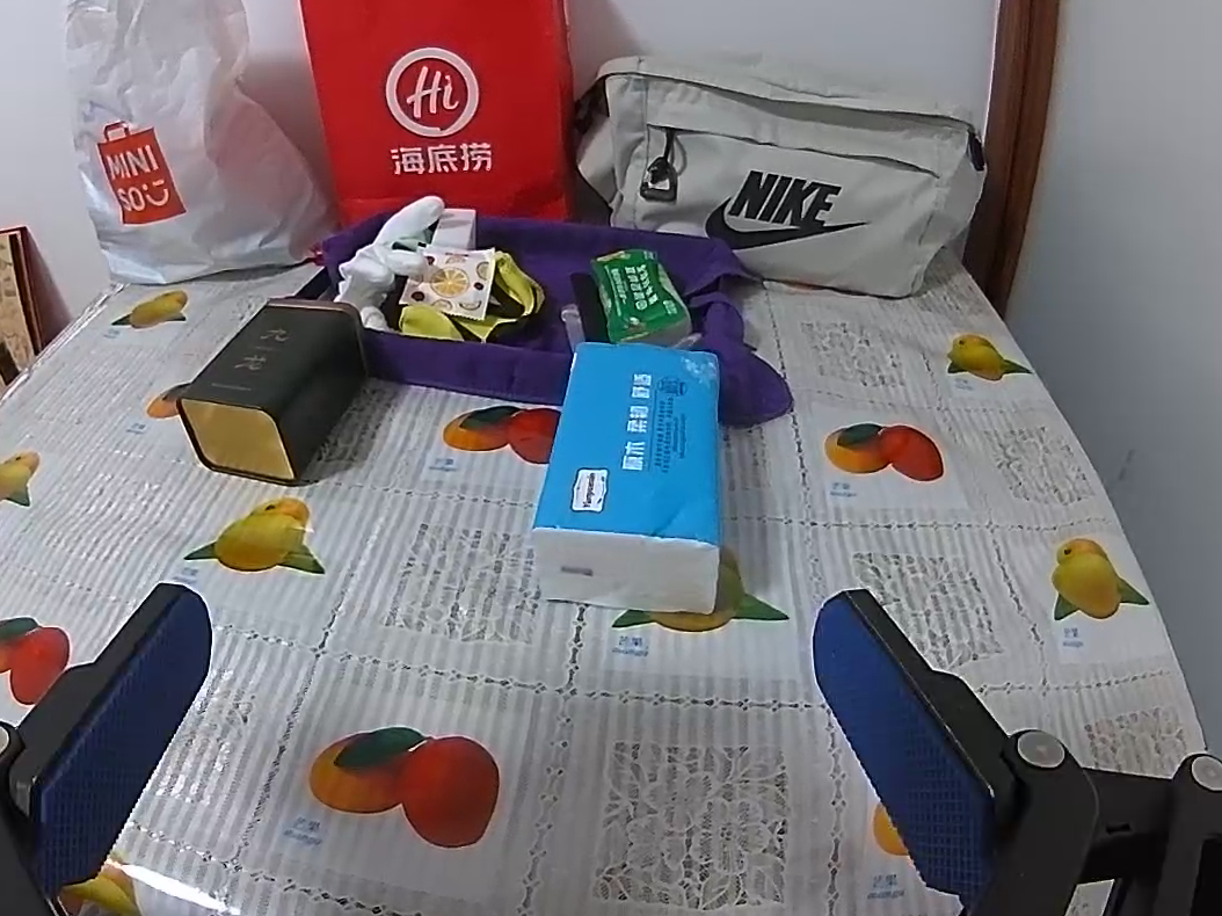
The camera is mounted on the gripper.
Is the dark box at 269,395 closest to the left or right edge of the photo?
left

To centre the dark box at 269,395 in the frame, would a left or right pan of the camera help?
left

